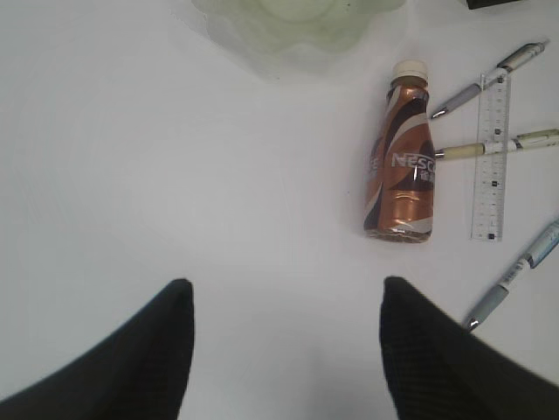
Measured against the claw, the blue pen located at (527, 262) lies right.
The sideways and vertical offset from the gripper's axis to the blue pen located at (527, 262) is 22.0 cm right and 12.5 cm down.
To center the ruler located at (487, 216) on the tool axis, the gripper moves 19.0 cm right and 9.1 cm down.
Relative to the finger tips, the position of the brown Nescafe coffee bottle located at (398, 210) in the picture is higher.
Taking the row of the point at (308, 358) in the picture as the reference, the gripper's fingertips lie above it.
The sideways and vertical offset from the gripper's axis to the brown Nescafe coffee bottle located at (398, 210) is 9.3 cm right and 6.4 cm down.
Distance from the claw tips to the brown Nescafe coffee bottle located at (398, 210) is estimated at 25.0 cm.
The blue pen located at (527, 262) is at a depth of 39.3 cm.
